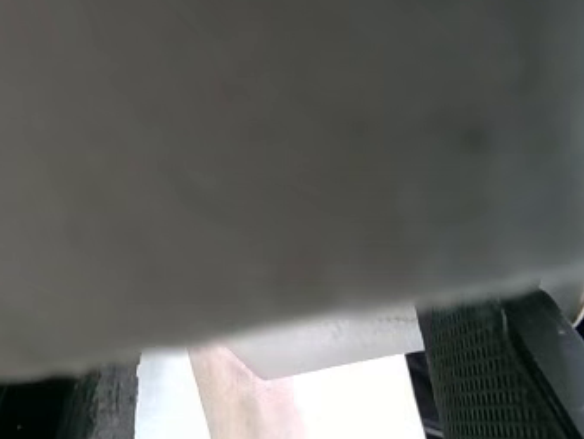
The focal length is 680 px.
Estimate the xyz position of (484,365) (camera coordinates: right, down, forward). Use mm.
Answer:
(21, 16, 75)

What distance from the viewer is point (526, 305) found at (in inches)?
2.94

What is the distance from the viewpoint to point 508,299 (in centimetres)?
7.4

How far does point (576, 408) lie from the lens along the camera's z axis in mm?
62

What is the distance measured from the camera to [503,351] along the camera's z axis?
0.071 meters

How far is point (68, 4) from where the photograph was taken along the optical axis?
0.222 feet

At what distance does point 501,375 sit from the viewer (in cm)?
7.1

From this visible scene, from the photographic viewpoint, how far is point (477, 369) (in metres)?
0.077

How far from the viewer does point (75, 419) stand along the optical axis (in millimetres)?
65

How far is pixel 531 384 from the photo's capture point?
0.066 m
